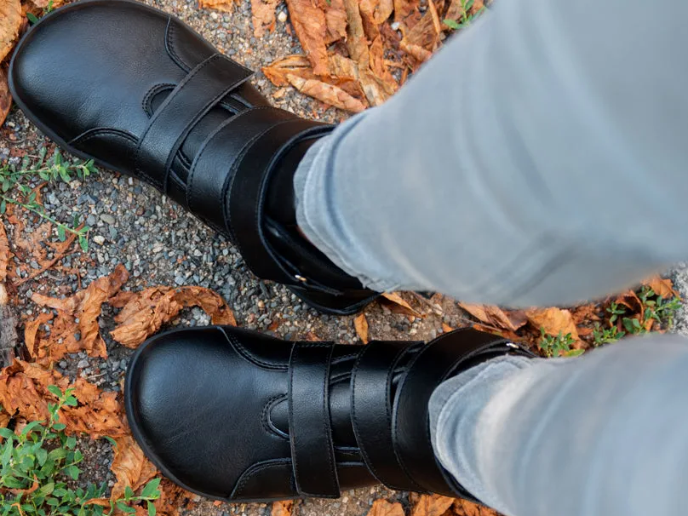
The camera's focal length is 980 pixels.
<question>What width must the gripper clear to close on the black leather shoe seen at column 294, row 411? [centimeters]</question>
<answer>Approximately 9.4 cm.</answer>
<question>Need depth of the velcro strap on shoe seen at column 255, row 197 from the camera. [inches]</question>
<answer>It's 21.3 in away.</answer>
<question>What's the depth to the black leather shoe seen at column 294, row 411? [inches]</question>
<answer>The camera is 23.4 in from the black leather shoe seen at column 294, row 411.</answer>
